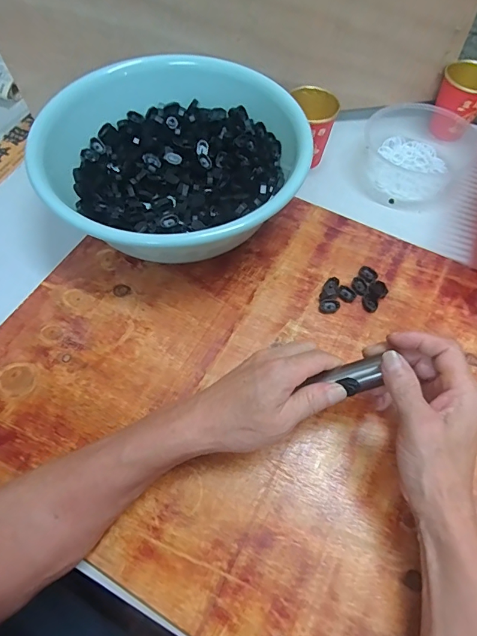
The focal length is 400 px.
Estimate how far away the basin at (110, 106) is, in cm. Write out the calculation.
Edge pixels: (24, 158), (313, 158)
True span ≈ 34.7 cm
Apparent span = 313 - 24 = 289 px
Distance = focal length · true span / apparent span = 400 · 34.7 / 289 = 48.0 cm
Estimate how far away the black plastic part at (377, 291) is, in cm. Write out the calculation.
Edge pixels: (368, 289), (388, 289)
True span ≈ 2.2 cm
Apparent span = 388 - 368 = 20 px
Distance = focal length · true span / apparent span = 400 · 2.2 / 20 = 44.0 cm
